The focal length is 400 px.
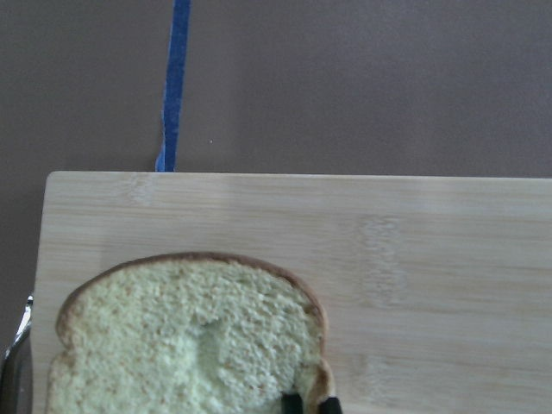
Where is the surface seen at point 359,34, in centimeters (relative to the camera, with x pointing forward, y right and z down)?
(19.8, 4.1, -8.5)

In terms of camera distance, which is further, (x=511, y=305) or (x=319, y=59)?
(x=319, y=59)

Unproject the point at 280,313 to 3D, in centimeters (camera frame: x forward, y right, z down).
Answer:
(15.1, 0.1, 4.1)

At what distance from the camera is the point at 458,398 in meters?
0.159

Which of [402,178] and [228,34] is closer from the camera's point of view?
[402,178]

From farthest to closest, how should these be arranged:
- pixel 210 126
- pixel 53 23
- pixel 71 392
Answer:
1. pixel 53 23
2. pixel 210 126
3. pixel 71 392

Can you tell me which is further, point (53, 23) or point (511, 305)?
point (53, 23)

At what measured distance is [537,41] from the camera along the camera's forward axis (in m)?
0.183

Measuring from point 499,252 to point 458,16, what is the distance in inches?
4.43

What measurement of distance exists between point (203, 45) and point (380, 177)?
0.117m

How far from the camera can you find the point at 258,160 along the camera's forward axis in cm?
19.9

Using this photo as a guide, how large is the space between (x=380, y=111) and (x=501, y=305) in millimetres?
100

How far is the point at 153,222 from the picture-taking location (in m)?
0.186

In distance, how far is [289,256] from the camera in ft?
0.573

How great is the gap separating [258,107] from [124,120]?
74mm

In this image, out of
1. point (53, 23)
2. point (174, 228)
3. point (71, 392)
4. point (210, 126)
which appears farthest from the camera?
point (53, 23)

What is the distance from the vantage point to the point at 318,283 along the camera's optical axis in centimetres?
17.1

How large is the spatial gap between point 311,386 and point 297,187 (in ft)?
0.265

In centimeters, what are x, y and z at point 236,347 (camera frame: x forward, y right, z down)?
(15.1, -1.5, 5.3)

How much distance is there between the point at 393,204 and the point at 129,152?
0.137 meters

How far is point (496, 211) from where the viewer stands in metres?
0.168

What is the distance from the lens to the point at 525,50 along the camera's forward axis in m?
0.183

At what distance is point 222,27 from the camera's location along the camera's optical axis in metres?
0.211
